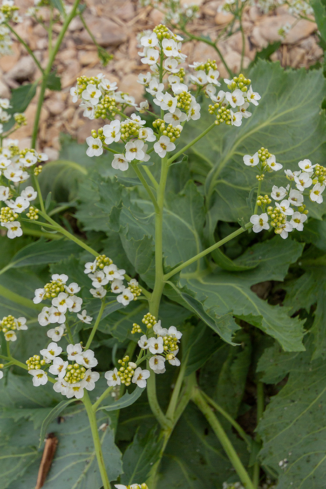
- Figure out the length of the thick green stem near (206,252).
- 10.0 cm
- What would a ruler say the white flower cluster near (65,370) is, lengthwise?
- 7.0 cm
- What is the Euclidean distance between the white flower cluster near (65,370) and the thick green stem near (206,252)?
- 17.3 cm
